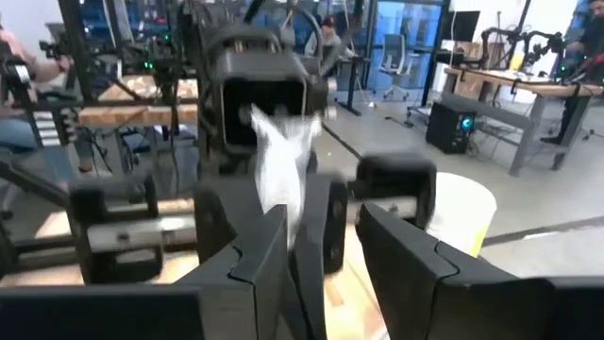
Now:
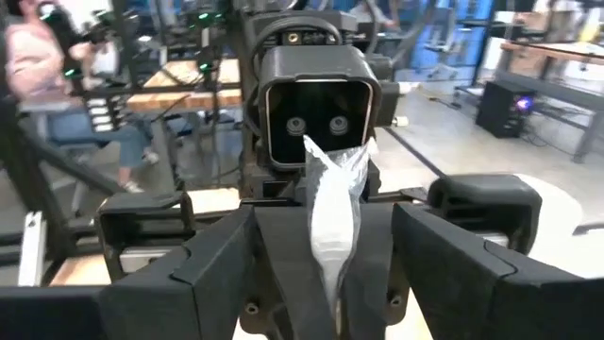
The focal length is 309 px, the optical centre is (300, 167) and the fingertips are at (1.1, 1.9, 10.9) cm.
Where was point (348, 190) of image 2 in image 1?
[295, 159]
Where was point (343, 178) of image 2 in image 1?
[286, 149]
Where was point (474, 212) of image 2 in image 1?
[391, 182]
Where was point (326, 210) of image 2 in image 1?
[273, 170]
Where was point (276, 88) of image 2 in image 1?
[227, 85]
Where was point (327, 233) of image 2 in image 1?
[278, 190]
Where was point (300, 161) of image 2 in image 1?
[251, 143]
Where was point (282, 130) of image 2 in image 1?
[235, 119]
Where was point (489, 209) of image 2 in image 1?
[402, 180]
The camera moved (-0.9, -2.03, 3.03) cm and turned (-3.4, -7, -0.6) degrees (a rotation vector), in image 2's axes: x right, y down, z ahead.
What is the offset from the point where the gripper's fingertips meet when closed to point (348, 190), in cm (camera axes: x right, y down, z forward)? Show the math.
In image 1: (295, 159)
Lens distortion: small
With the camera's turn undone = (295, 159) rotated by (3.4, 7, 0.6) degrees = (333, 141)
Disparity in y = 141 − 190 = -49 px
Pixels from centre = 141 − 167 = -26 px
Depth = (focal length × move down − pixels from centre × move ahead) / disparity = (309 × (-2.03) − (-26) × 3.03) / (-49) = (-627.27 − (-78.78)) / (-49) = -548.49 / (-49) = 11.2 cm
Right of the camera = (x − centre x) × depth / focal length = (348 − 300) × 11.2 / 309 = 1.7 cm
Down from the camera = (y − centre y) × depth / focal length = (190 − 167) × 11.2 / 309 = 0.8 cm
From the fingertips = (right, down, depth) − fingertips = (1.7, 0.8, 11.2) − (1.1, 1.9, 10.9) = (0.6, -1.1, 0.3) cm
Between the fingers? maybe
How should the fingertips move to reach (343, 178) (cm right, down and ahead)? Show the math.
In image 1: (286, 149)
Lens distortion: small
With the camera's turn undone = (286, 149) rotated by (3.4, 7, 0.6) degrees = (324, 130)
Disparity in y = 130 − 178 = -48 px
Pixels from centre = 130 − 167 = -37 px
Depth = (focal length × move down − pixels from centre × move ahead) / disparity = (309 × (-2.03) − (-37) × 3.03) / (-48) = (-627.27 − (-112.11)) / (-48) = -515.16 / (-48) = 10.7 cm
Right of the camera = (x − centre x) × depth / focal length = (343 − 300) × 10.7 / 309 = 1.5 cm
Down from the camera = (y − centre y) × depth / focal length = (178 − 167) × 10.7 / 309 = 0.4 cm
From the fingertips = (right, down, depth) − fingertips = (1.5, 0.4, 10.7) − (1.1, 1.9, 10.9) = (0.4, -1.5, -0.2) cm
Between the fingers? maybe
